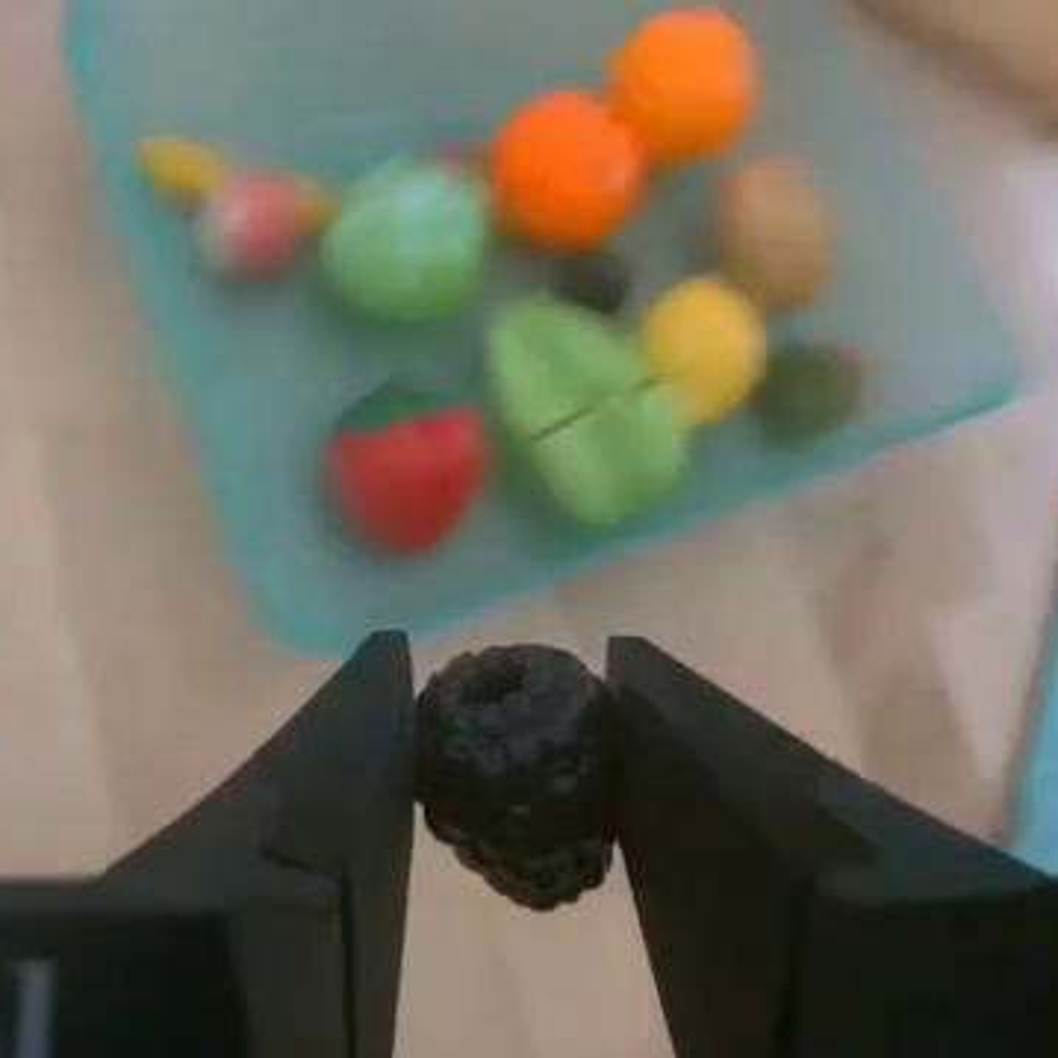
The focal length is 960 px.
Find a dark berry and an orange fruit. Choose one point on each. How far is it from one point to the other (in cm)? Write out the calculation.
Dark berry: at (517, 776), depth: about 9.1 cm
Orange fruit: at (564, 157), depth: about 31.5 cm
Gap in the image plane: about 14.9 cm
Depth gap = 31.5 - 9.1 = 22.4 cm
Distance = sqrt(gap in the image plane^2 + depth gap^2) = sqrt(14.9^2 + 22.4^2) = 26.9 cm
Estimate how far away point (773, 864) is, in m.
0.066
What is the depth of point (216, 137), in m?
0.323
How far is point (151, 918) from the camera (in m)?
0.034
